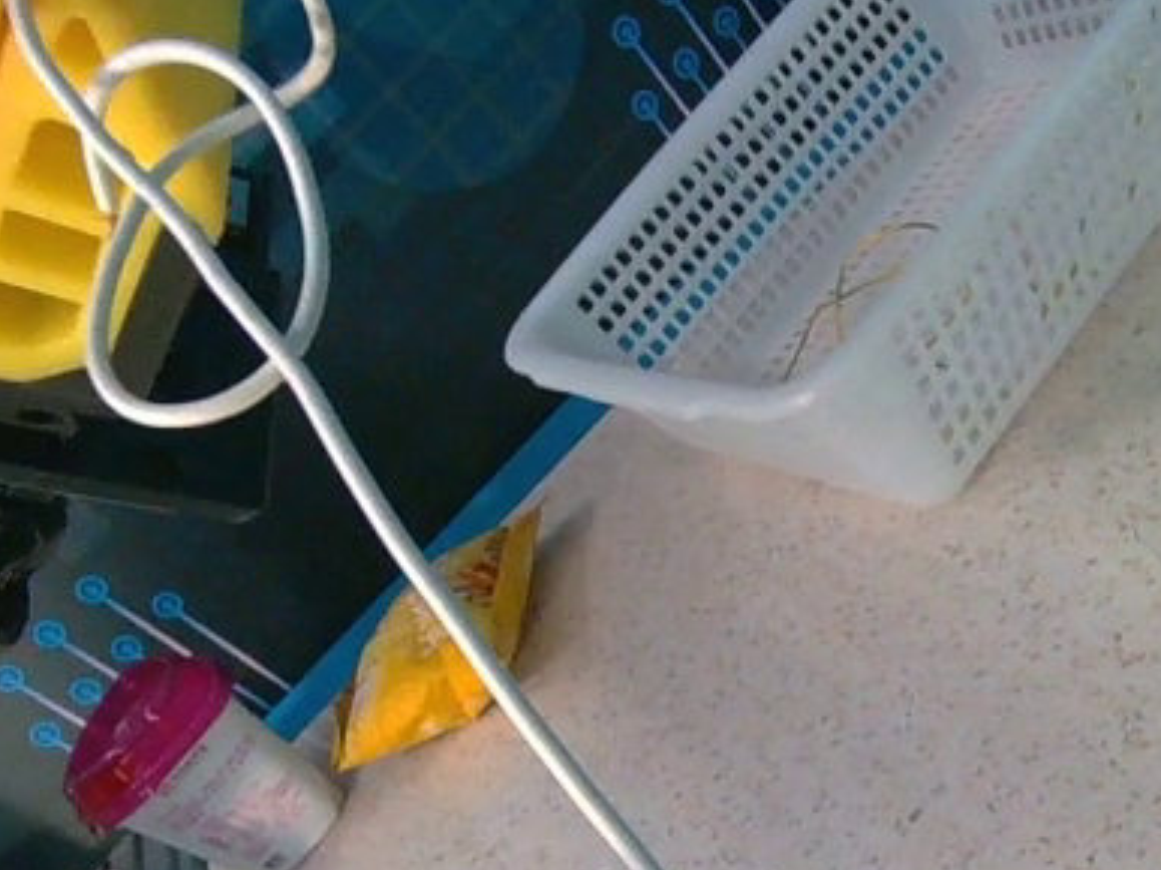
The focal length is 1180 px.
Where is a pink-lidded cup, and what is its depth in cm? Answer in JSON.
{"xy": [175, 763], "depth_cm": 54.4}
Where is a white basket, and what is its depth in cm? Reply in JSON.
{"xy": [837, 281], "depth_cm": 61.7}
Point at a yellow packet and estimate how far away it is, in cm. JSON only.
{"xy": [416, 687], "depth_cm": 56.7}
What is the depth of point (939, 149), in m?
0.636
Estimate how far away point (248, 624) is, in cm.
74.8
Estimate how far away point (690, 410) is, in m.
0.418
